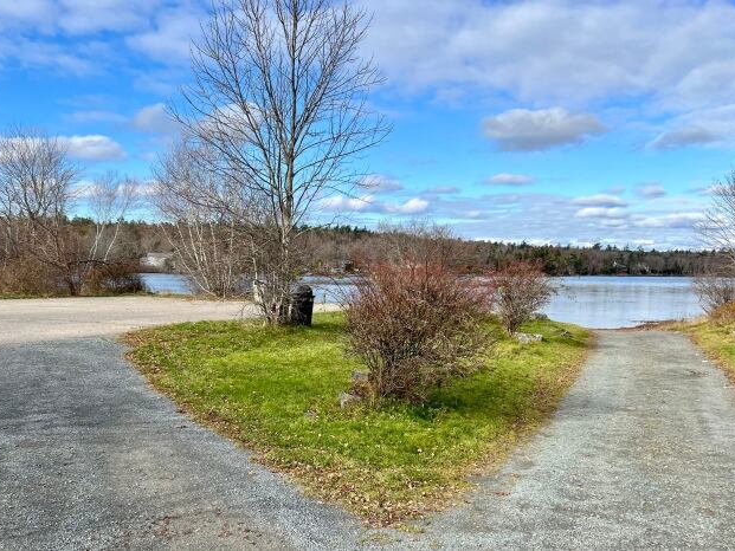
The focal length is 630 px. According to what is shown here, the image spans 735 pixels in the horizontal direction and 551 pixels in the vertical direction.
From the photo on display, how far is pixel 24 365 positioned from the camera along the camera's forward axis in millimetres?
9684

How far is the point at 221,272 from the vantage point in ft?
88.0

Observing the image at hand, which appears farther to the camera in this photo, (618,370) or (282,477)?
(618,370)

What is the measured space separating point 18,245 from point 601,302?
1627 inches

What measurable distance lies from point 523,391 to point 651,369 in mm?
4553

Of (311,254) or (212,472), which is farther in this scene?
(311,254)

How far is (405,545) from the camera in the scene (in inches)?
164

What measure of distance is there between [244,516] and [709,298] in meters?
31.1

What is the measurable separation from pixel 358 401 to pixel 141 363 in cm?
463

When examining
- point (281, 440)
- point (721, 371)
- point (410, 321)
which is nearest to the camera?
point (281, 440)

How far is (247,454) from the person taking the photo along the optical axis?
6.06 meters

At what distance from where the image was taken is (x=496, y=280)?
16.7 m

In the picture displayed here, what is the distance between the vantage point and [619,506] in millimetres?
5017

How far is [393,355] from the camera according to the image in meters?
7.84

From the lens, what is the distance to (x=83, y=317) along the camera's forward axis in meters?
17.2

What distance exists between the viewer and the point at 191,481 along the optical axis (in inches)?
203

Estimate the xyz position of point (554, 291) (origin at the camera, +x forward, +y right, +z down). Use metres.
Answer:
(18.90, 5.53, 0.47)

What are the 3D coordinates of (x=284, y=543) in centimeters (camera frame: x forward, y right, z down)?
(410, -54, 174)

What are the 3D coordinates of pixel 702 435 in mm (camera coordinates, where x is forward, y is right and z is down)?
(7587, 3949, 1893)

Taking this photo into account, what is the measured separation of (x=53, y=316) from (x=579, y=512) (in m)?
16.0

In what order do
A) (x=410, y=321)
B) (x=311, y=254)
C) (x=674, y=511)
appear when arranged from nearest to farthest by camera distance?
(x=674, y=511) → (x=410, y=321) → (x=311, y=254)

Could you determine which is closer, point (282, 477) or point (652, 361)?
point (282, 477)

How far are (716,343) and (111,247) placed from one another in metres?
26.3
